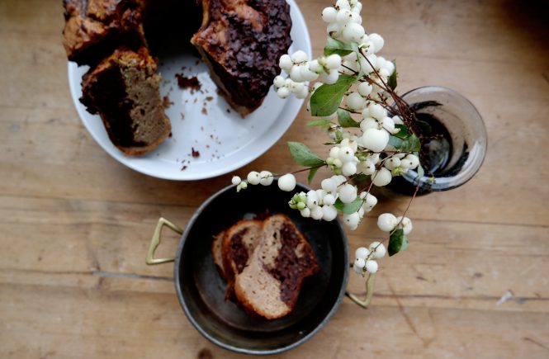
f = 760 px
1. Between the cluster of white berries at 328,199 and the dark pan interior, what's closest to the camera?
the cluster of white berries
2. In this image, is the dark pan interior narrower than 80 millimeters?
no
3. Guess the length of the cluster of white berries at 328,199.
65 millimeters
